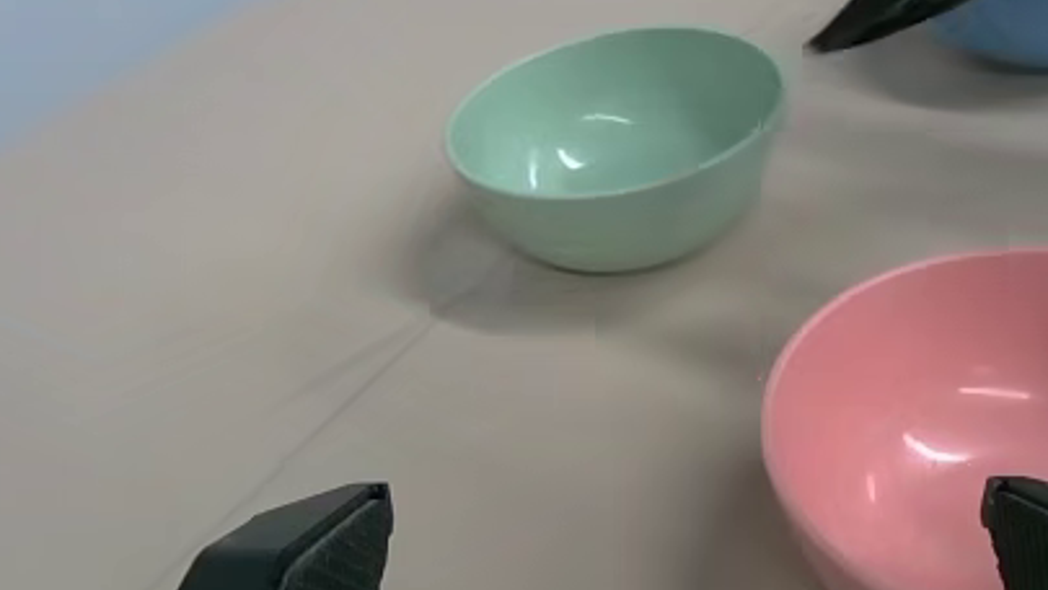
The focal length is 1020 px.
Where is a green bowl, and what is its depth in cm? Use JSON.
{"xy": [609, 151], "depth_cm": 42.0}
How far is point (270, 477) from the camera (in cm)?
32.7
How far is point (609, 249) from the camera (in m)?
0.351
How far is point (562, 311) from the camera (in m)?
0.359
